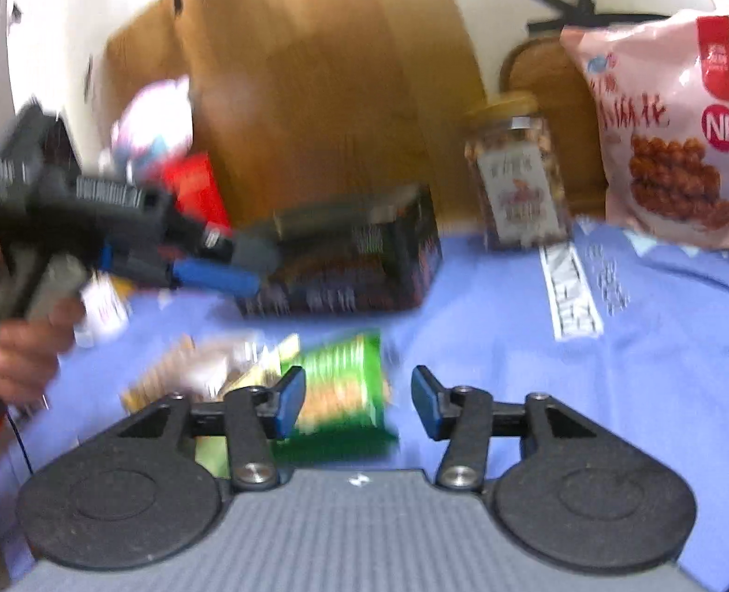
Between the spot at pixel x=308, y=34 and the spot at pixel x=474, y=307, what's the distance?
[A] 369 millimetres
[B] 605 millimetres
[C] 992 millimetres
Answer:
A
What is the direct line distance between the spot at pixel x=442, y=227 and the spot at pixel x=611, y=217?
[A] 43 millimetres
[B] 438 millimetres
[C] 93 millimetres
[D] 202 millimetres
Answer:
D
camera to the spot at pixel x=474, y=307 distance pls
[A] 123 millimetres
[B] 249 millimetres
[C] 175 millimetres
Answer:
B
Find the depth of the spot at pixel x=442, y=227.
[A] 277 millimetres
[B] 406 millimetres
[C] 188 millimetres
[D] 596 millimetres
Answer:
B
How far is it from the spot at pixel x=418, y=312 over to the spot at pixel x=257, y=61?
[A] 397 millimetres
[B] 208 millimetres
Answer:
A
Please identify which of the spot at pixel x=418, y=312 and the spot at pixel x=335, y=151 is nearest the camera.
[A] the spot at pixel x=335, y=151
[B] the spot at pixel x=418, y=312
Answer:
B
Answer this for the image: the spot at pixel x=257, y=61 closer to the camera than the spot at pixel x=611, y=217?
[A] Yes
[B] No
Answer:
B
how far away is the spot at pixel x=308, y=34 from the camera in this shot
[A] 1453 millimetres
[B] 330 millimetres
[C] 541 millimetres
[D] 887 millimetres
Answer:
B
